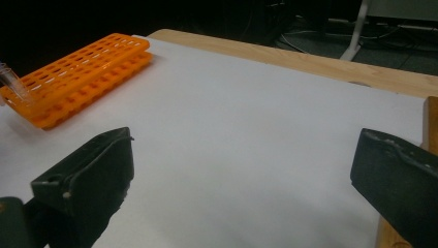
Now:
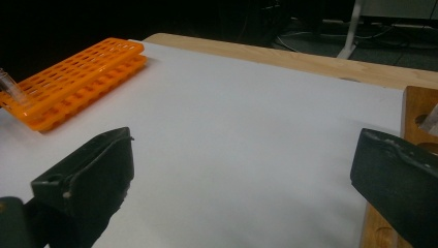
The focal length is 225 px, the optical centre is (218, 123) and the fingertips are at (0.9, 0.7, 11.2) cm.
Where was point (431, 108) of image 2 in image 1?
out of view
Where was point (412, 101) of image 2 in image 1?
[435, 113]
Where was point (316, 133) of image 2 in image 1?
[325, 139]
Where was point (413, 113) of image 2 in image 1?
[436, 125]
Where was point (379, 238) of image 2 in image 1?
out of view
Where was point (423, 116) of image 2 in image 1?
out of view
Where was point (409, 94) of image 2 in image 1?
[432, 105]
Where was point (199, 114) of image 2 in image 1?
[205, 115]
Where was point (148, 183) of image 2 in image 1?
[149, 182]
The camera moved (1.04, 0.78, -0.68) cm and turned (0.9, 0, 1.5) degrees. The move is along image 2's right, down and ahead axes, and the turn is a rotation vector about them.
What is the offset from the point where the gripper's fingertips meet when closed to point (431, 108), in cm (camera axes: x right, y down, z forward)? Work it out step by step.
Match in image 1: out of view, so can't triangulate
Depth ≈ 16.3 cm
Right of the camera ≈ 15.6 cm
Down from the camera ≈ -1.1 cm
From the fingertips = (right, down, depth) − fingertips = (15.6, -1.1, 16.3) − (0.9, 0.7, 11.2) = (14.7, -1.8, 5.1) cm
Between the fingers? no
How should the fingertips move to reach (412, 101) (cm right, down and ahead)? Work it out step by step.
Match in image 1: (435, 113)
Lens distortion: small
Corrected for the turn = (435, 113) rotated by (-0.9, 0, -1.5) degrees = (435, 111)
Disparity in x = 435 − 412 = 23 px
Pixels from centre = 435 − 218 = 217 px
Depth = (focal length × move right − pixels from centre × move ahead) / disparity = (225 × 1.04 − 217 × (-0.68)) / 23 = (234 − (-147.56)) / 23 = 381.56 / 23 = 16.6 cm
Right of the camera ≈ 14.5 cm
Down from the camera ≈ -1.6 cm
From the fingertips = (right, down, depth) − fingertips = (14.5, -1.6, 16.6) − (0.9, 0.7, 11.2) = (13.6, -2.3, 5.4) cm
Between the fingers? no
